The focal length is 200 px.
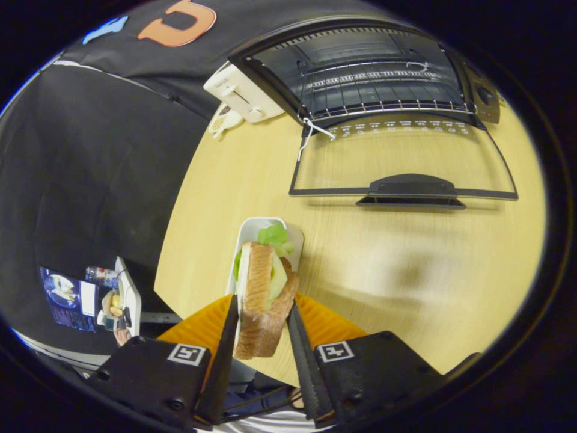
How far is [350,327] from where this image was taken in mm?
87

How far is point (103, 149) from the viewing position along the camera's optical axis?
0.495 meters

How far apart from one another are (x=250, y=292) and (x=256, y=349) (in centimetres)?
4.9

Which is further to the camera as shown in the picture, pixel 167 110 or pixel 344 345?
pixel 167 110

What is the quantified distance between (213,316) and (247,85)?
362 mm

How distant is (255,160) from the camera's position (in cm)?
37.5

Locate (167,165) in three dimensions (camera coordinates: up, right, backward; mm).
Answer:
(277, -542, -750)

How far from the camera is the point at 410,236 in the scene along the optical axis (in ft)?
0.621

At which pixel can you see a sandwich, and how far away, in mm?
[262,294], 112 mm

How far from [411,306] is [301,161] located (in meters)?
0.281

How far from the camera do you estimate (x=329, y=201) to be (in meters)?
0.260

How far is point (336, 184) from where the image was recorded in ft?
0.860

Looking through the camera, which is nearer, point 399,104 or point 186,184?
point 399,104

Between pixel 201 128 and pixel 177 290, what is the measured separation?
2.770ft

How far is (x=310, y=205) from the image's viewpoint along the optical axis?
272 millimetres

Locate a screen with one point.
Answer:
(63, 292)

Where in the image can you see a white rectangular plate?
(248, 231)

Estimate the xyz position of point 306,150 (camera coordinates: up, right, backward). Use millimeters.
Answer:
(126, 33, -313)

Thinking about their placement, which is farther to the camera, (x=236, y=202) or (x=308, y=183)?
(x=236, y=202)

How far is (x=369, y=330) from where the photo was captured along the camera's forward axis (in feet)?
0.554
